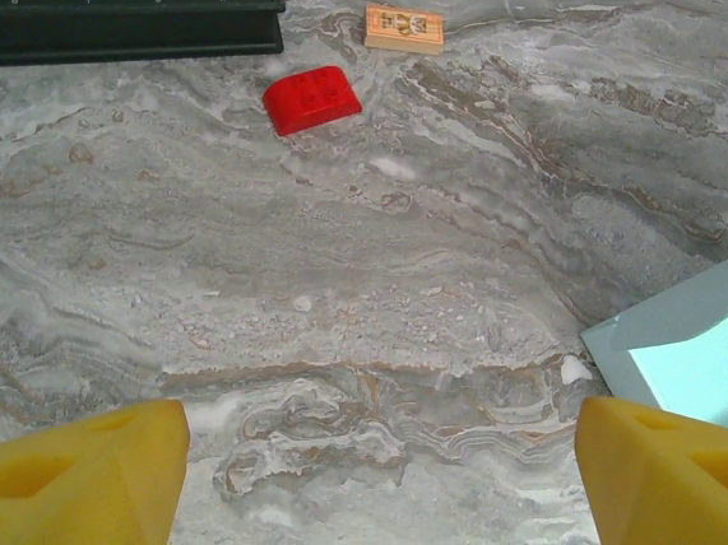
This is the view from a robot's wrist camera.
If the camera were level and pointing due north, would the paper box seen at (689,353) be toward the east or west? East.
Would pushing the small red block seen at (306,99) toward the gripper mean moving it leftward in the camera's view? No.
